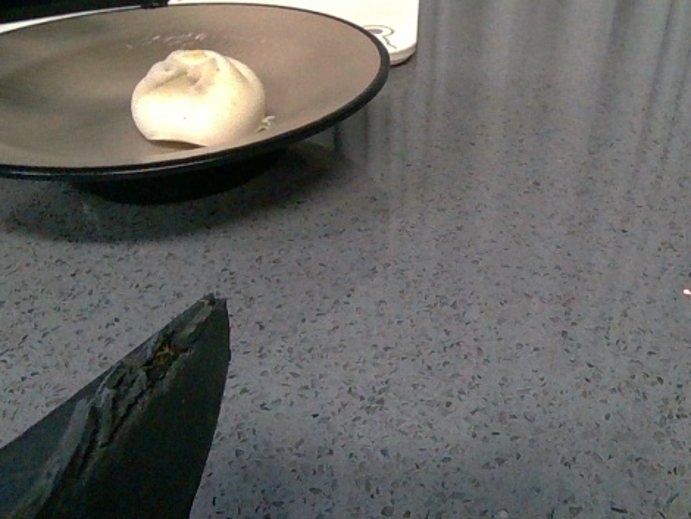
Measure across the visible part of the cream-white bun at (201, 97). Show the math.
Real span ≈ 5.7 cm
Opposite edges: (133, 97), (263, 97)
Span in the image = 263 - 133 = 130 px
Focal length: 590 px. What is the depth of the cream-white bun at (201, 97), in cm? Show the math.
Depth = focal length × real span / span in the image = 590 × 5.7 / 130 = 25.9 cm
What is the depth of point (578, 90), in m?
0.41
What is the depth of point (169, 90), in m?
0.25
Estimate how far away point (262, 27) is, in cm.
36.5
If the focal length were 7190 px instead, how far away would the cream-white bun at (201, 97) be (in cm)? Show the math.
Depth = focal length × real span / span in the image = 7190 × 5.7 / 130 = 315.3 cm
